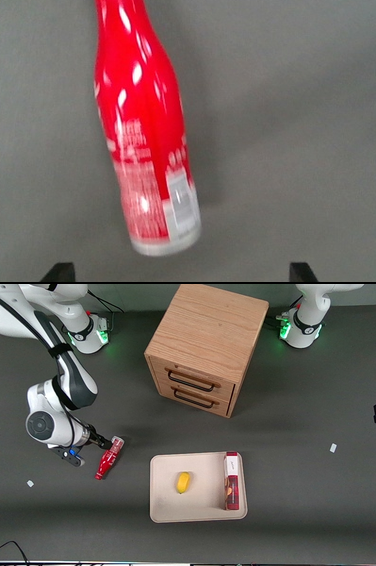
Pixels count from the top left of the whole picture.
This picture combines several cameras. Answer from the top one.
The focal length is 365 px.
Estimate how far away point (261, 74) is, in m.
0.253
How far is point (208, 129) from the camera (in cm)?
26.0
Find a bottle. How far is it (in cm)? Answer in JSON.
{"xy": [139, 145], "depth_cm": 20.9}
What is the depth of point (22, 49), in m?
0.228
